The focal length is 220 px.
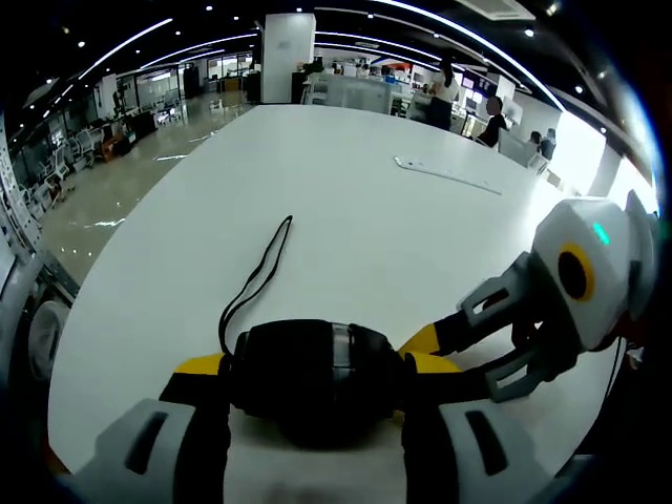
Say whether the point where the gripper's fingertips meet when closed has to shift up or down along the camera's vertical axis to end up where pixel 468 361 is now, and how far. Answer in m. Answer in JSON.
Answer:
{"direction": "down", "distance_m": 0.039}

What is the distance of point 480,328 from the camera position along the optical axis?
0.114 metres

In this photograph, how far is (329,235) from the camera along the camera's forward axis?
0.811 feet

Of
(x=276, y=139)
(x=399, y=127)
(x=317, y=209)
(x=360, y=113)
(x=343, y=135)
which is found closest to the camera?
(x=317, y=209)

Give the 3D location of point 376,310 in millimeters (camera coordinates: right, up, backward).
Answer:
(43, -49, -188)

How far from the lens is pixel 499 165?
65.3 centimetres

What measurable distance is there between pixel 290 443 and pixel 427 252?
0.238 m

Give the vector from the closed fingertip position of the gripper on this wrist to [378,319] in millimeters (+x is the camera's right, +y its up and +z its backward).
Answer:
(40, 3, -67)

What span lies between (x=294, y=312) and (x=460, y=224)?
10.94 inches

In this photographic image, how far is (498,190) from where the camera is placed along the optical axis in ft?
1.440

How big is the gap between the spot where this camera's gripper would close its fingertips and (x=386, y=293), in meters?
0.103

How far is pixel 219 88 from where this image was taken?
13.785ft

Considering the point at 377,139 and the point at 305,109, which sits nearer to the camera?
the point at 377,139

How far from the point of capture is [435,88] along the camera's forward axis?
6.751 ft

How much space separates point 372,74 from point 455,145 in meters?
5.204

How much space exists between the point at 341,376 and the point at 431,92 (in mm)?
3331

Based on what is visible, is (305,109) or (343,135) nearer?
(343,135)

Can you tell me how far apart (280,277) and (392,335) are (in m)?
0.112

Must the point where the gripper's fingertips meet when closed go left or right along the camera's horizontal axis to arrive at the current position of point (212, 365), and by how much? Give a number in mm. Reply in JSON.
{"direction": "left", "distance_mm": 56}

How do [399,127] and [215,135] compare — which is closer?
[215,135]

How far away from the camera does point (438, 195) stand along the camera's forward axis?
34.7cm

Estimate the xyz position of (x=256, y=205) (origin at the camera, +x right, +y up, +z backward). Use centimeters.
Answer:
(-9.1, 6.4, -27.3)

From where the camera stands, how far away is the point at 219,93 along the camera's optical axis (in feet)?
13.816

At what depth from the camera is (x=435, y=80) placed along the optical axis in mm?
2028

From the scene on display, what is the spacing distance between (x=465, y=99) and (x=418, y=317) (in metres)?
3.916

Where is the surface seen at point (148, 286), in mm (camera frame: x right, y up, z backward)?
(-184, -32, -173)

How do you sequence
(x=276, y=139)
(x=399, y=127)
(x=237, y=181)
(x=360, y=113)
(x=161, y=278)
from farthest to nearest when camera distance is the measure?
1. (x=360, y=113)
2. (x=399, y=127)
3. (x=276, y=139)
4. (x=237, y=181)
5. (x=161, y=278)
